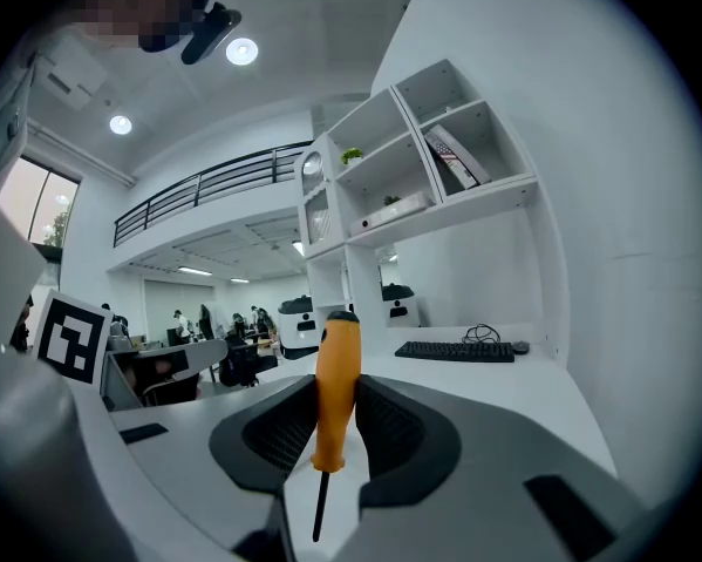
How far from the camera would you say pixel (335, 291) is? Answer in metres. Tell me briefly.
Approximately 1.018 m.
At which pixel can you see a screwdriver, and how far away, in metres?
(338, 384), 0.095 m
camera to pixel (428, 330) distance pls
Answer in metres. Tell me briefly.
About 0.763 m.
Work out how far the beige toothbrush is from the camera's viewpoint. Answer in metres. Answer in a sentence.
I can't see the beige toothbrush here.
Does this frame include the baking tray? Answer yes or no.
No.
